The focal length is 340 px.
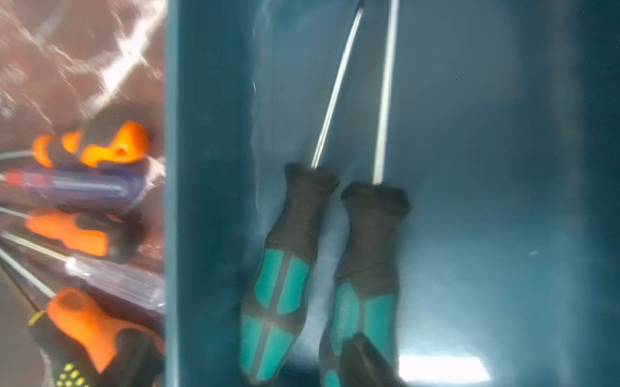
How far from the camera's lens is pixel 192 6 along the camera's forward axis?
0.409 feet

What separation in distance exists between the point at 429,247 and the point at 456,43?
8.6 cm

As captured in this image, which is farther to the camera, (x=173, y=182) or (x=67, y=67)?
(x=67, y=67)

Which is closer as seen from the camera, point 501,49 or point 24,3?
point 501,49

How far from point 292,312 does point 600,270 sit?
11.7 cm

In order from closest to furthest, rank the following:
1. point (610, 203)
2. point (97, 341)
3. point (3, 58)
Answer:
point (610, 203) < point (97, 341) < point (3, 58)

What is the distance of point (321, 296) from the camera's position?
0.590 feet

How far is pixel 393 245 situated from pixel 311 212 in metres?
0.036

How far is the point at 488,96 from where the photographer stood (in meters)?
0.163

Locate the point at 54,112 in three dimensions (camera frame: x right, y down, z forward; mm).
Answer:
(-177, -51, 207)

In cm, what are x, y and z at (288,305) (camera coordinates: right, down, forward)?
(-1.1, 4.5, 15.7)

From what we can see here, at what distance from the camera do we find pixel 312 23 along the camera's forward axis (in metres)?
0.170

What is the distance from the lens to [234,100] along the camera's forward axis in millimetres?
162

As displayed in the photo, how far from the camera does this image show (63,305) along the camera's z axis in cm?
19.5

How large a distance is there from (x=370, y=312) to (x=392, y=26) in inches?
4.64

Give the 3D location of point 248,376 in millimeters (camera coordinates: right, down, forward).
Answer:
(-30, 78, 164)

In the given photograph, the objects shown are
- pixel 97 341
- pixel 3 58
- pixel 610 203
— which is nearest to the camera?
pixel 610 203

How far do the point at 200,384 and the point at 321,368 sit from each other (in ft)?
0.173

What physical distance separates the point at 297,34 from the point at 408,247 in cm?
11.0

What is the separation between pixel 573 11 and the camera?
0.152m

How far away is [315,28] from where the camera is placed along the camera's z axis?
0.170 metres

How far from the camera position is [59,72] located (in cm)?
20.4

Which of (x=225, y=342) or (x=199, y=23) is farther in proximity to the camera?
(x=225, y=342)
